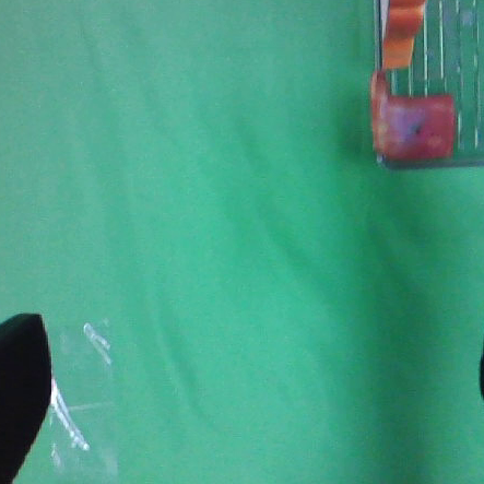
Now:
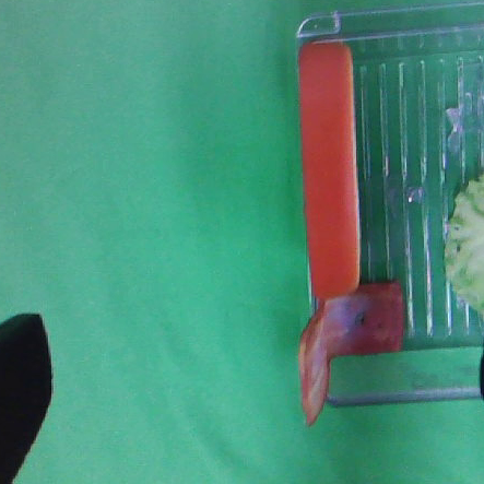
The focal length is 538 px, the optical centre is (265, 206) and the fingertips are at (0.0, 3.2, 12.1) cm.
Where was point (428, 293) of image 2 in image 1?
[477, 108]
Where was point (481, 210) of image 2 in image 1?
out of view
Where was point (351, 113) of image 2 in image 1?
out of view
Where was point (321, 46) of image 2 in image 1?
out of view
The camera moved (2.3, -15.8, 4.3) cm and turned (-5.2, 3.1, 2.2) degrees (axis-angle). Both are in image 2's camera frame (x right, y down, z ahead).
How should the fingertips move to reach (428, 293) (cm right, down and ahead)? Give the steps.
Same point in image 1: (477, 108)
Lens distortion: small
Corrected for the turn = (477, 108) rotated by (5.2, -3.1, -2.2) degrees = (443, 51)
Shift in y = 51 − 293 = -242 px
Pixels from centre = 51 − 206 = -155 px
Depth = (focal length × move down − pixels from centre × move ahead) / shift = (538 × (-15.8) − (-155) × 4.3) / (-242) = (-8500.4 − (-666.5)) / (-242) = -7833.9 / (-242) = 32.4 cm
Right of the camera = (x − centre x) × depth / focal length = (428 − 265) × 32.4 / 538 = 9.8 cm
Down from the camera = (y − centre y) × depth / focal length = (293 − 206) × 32.4 / 538 = 5.2 cm
From the fingertips = (right, down, depth) − fingertips = (9.8, 5.2, 32.4) − (0.0, 3.2, 12.1) = (9.8, 2.0, 20.3) cm
If I closed now, would that point be between the fingertips? no
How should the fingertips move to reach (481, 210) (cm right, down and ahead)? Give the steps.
Same point in image 1: out of view, so can't triangulate
Estimated depth ≈ 31.0 cm
Right of the camera = (x − centre x) × depth / focal length = (481 − 265) × 31.0 / 538 = 12.4 cm
Down from the camera = (y − centre y) × depth / focal length = (210 − 206) × 31.0 / 538 = 0.2 cm
From the fingertips = (right, down, depth) − fingertips = (12.4, 0.2, 31.0) − (0.0, 3.2, 12.1) = (12.4, -3.0, 18.9) cm
If I closed now, would that point be between the fingertips? no
